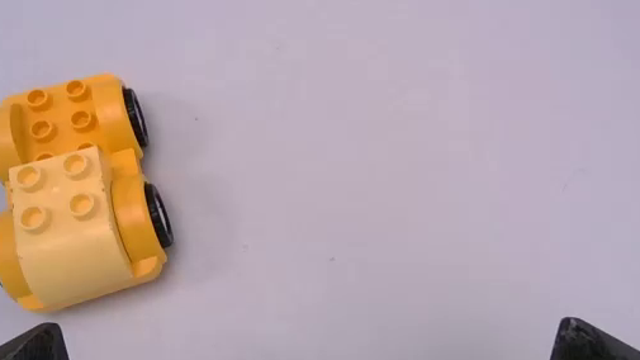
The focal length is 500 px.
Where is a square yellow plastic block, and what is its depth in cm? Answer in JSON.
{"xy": [74, 261], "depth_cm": 16.8}
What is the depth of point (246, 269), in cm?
20.4
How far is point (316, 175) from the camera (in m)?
0.224
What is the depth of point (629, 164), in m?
0.234
